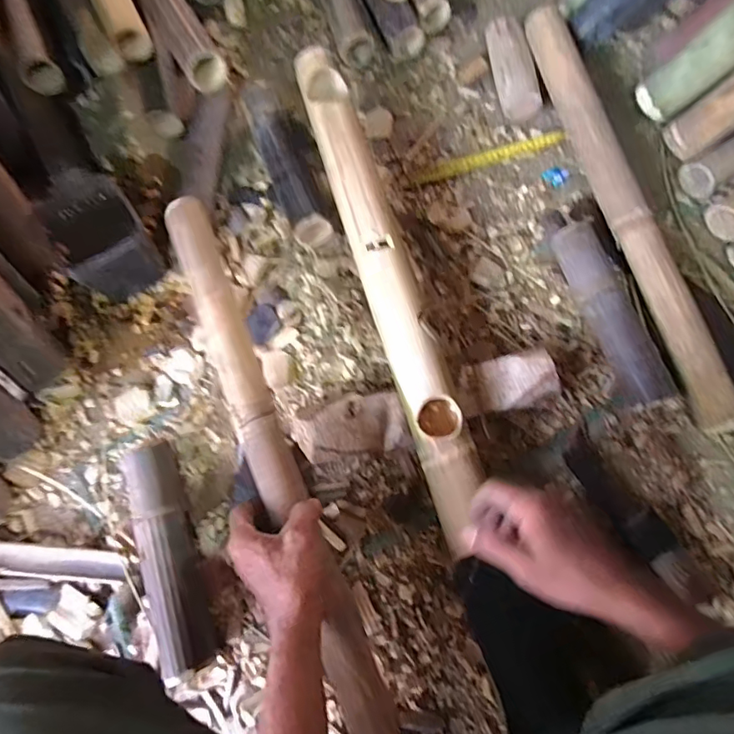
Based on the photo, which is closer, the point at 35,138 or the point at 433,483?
the point at 433,483

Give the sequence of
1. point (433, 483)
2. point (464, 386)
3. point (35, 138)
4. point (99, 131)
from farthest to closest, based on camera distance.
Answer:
point (99, 131) > point (35, 138) > point (464, 386) > point (433, 483)

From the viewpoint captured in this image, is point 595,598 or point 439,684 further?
point 439,684

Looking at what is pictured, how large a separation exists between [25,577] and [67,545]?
5.2 centimetres

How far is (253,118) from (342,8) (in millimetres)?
246

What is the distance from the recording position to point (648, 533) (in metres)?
0.607

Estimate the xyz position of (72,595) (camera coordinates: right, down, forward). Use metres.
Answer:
(-0.348, 0.269, 0.596)

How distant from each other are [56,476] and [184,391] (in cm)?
18.8

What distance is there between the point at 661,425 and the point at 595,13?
60.6 centimetres

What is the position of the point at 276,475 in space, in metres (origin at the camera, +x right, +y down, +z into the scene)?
(-0.093, 0.112, 0.520)

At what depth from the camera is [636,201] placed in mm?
677

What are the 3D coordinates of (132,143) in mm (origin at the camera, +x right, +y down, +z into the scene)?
(-365, -347, 786)

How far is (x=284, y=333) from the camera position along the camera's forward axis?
2.283 ft

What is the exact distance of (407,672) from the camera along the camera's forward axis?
1.893 ft

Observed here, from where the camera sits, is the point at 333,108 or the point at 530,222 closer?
the point at 333,108

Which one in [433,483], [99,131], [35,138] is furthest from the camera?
[99,131]

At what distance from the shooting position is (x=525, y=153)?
0.777 metres

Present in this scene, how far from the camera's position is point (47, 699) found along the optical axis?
37.7cm

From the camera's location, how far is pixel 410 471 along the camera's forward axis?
2.117ft

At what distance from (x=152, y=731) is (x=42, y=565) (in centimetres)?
31.0

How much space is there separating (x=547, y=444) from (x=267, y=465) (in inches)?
14.20

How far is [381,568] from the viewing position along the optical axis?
611 millimetres

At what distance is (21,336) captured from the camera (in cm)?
60.0
